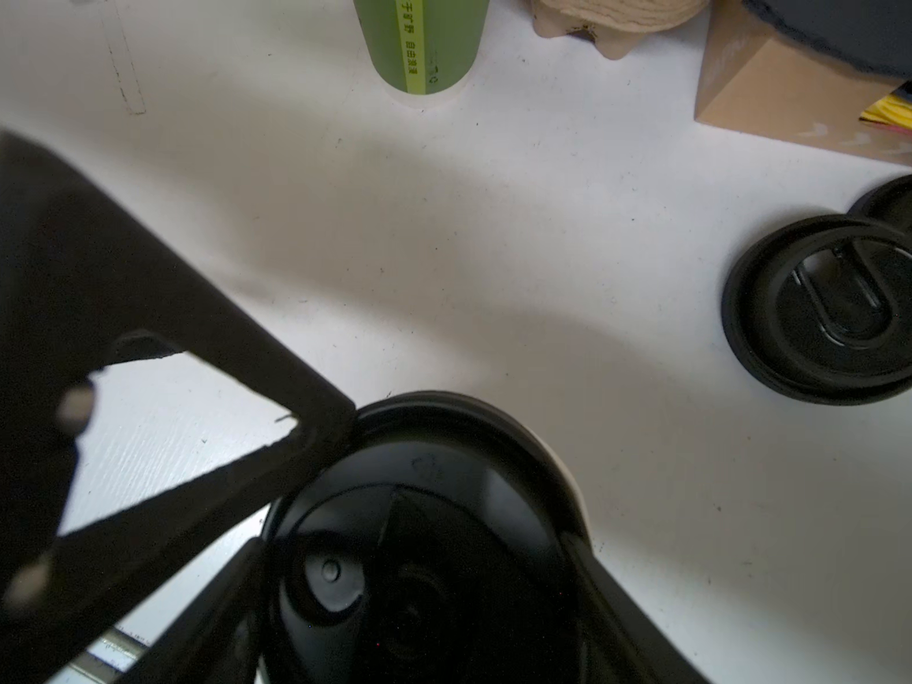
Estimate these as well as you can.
Name the horizontal direction in the image that the round black plastic sip lid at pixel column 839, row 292 should be moved to align with the gripper.
(A) left
(B) right

(A)

In the camera's frame, what displacement brings the cardboard box at pixel column 774, row 90 to where the round black plastic sip lid at pixel column 839, row 292 is? Give left/right, up/down and forward/back.
(A) left by 1 inch, down by 4 inches and back by 0 inches
(B) right by 1 inch, down by 4 inches and back by 0 inches
(C) right by 1 inch, up by 4 inches and back by 0 inches
(D) left by 1 inch, up by 4 inches and back by 0 inches

(B)

